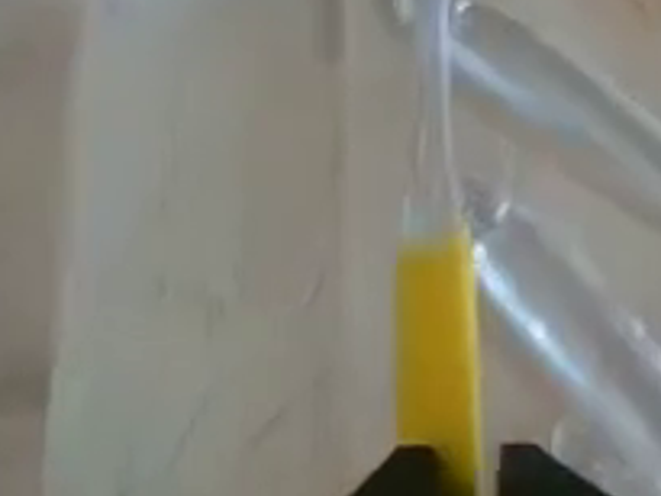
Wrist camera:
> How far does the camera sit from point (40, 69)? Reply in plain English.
That's 7.2 in.
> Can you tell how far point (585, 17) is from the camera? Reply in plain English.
Roughly 8.0 in.
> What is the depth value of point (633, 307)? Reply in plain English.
Looks like 7.1 in.
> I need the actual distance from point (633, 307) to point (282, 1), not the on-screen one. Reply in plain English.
Somewhere around 3.3 in.
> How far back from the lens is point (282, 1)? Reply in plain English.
Roughly 7.7 in from the viewpoint.
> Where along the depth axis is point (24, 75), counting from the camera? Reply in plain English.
I'd say 7.2 in.
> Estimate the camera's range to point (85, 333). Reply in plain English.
The camera is 6.6 in from point (85, 333).
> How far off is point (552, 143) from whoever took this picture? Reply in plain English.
I'd estimate 7.5 in.
